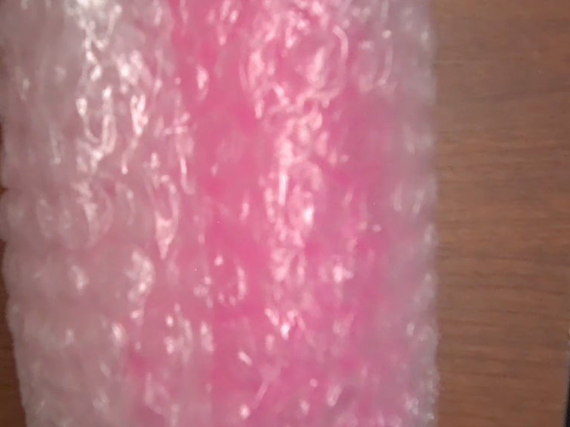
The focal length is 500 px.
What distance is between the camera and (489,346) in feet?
0.595

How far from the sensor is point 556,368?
0.609 ft

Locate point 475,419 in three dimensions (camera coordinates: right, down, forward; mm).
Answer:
(59, 63, 183)

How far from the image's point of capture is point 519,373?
0.184 m

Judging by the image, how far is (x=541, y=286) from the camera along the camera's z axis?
0.182 metres

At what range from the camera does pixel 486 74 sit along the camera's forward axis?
0.172 meters

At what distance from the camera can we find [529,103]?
17.6 cm

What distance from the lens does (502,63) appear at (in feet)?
0.568

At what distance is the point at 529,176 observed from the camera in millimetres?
178

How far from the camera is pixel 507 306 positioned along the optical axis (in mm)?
181
